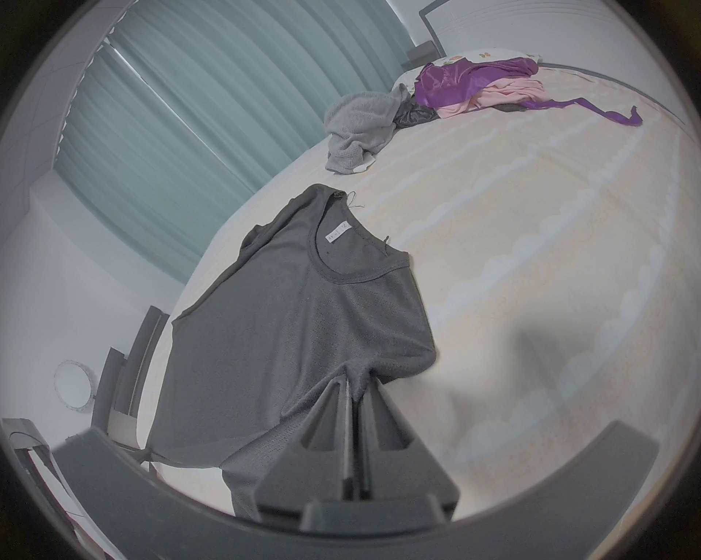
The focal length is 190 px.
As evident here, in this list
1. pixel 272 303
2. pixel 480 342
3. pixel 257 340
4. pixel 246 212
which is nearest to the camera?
pixel 480 342

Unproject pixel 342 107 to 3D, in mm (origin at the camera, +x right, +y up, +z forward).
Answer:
(-15, 375, 321)

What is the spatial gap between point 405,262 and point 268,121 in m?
1.571

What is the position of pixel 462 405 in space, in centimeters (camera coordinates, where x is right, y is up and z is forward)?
(5.8, -6.5, 7.7)

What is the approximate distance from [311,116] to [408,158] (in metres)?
1.339

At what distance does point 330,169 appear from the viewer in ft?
1.122

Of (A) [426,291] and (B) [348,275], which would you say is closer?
(A) [426,291]

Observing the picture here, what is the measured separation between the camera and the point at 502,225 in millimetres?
116

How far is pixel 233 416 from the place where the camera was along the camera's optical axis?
0.465 feet

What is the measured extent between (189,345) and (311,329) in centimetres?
33.3

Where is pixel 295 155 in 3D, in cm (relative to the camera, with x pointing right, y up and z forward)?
(-41.9, 95.1, 126.1)

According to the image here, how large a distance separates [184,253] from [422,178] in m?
2.476

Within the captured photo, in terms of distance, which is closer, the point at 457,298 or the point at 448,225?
the point at 457,298

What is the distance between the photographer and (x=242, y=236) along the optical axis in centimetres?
54.7

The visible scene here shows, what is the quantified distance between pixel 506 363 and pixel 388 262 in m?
0.108

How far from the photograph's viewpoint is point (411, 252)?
15.2 cm

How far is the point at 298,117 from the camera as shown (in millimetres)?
1067

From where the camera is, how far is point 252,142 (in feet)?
3.675

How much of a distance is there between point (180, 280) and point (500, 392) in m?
2.959

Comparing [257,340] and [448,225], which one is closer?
[448,225]

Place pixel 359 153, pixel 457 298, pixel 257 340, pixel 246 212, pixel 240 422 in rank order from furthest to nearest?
pixel 246 212 → pixel 359 153 → pixel 257 340 → pixel 240 422 → pixel 457 298

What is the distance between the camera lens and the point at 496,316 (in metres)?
0.091

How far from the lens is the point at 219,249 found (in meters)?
0.686
